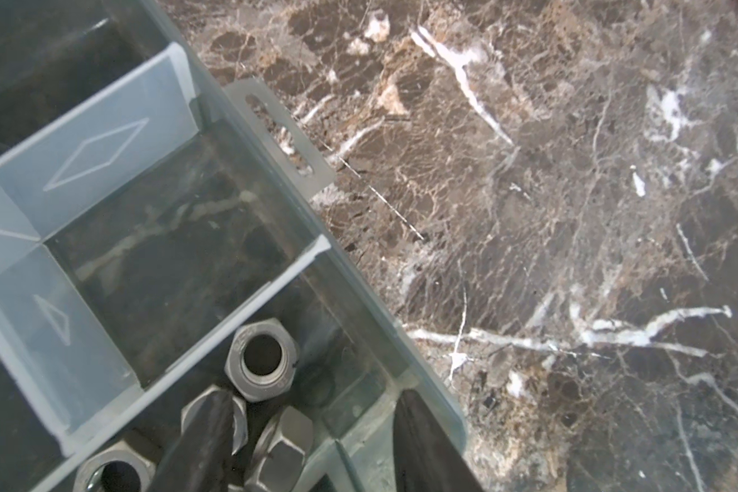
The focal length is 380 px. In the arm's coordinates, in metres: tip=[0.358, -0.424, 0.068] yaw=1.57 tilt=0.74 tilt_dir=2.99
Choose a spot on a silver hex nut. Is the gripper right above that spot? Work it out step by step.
Silver hex nut: pixel (263, 351)
Where the gripper would land: (295, 385)
Gap right in the picture: about -0.012 m
Gap up in the picture: about 0.011 m
Picture right, in the arm's axes = (cos(yaw), sin(yaw)) = (cos(1.57), sin(1.57)) = (0.001, 1.000)
Picture up, in the arm's axes = (-sin(yaw), cos(yaw)) = (-1.000, 0.001)
Move = gap right * picture right + gap up * picture up = -0.012 * (0.001, 1.000) + 0.011 * (-1.000, 0.001) = (-0.011, -0.012) m
Target = tip + move = (0.358, -0.424) + (-0.011, -0.012) = (0.347, -0.436) m
Distance to move = sqrt((-0.011)^2 + (-0.012)^2) = 0.016 m
Lined up (within 0.02 m)? 0.016 < 0.02, so yes
